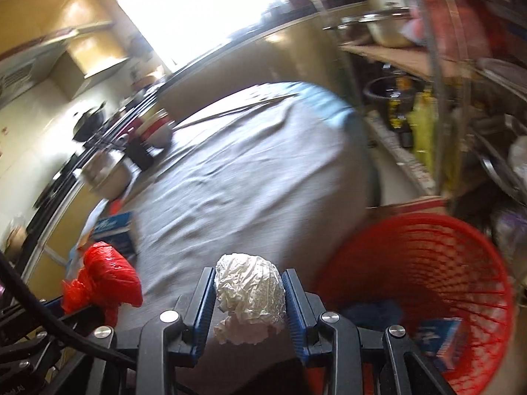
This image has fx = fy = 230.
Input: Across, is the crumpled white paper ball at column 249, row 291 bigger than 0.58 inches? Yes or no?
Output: Yes
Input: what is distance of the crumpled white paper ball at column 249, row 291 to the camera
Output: ~98 millimetres
